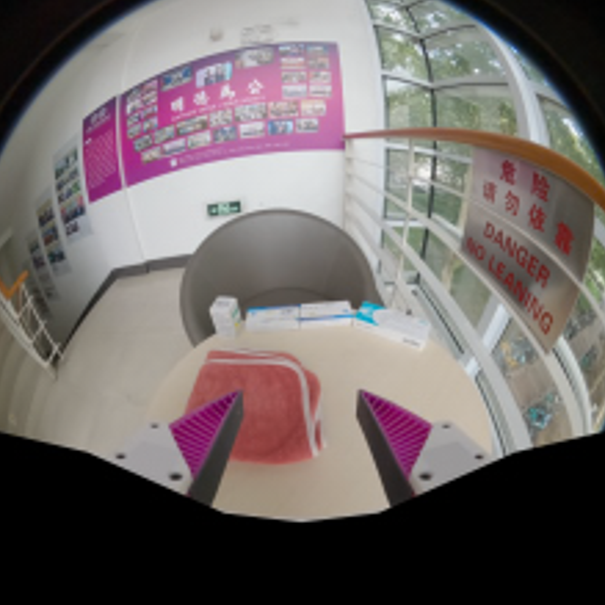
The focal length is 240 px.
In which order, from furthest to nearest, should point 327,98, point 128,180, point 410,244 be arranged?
point 410,244
point 128,180
point 327,98

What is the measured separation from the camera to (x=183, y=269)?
7.849 feet

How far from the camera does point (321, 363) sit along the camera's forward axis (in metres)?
0.416

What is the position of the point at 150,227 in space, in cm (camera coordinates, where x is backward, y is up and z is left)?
(-213.3, 80.3, 163.1)

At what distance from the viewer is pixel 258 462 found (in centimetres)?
25.0

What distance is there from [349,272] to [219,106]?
1.872 metres

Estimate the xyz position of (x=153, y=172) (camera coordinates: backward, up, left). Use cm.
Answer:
(-177.3, 128.0, 146.6)

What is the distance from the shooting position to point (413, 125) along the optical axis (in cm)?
167.2

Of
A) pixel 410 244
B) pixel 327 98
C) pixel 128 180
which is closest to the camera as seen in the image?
pixel 327 98

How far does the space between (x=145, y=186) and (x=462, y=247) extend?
8.606 feet

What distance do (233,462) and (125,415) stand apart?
1.284 metres

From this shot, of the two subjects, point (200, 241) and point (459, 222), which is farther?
point (200, 241)

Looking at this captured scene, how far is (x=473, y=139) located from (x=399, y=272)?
77.0 cm

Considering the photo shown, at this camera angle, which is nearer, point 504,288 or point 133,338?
point 504,288

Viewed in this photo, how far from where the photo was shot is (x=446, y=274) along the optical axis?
6.999 feet

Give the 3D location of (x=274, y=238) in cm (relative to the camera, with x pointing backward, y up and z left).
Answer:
(-106.7, 28.8, 12.5)

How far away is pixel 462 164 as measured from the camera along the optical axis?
4.942ft

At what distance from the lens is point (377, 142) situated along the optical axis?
1.715 meters

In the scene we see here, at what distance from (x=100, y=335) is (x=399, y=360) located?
2310 mm

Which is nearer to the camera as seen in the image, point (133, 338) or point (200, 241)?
point (133, 338)

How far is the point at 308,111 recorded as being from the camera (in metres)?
1.558

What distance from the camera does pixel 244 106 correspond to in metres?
1.491

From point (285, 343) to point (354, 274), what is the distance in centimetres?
62.8
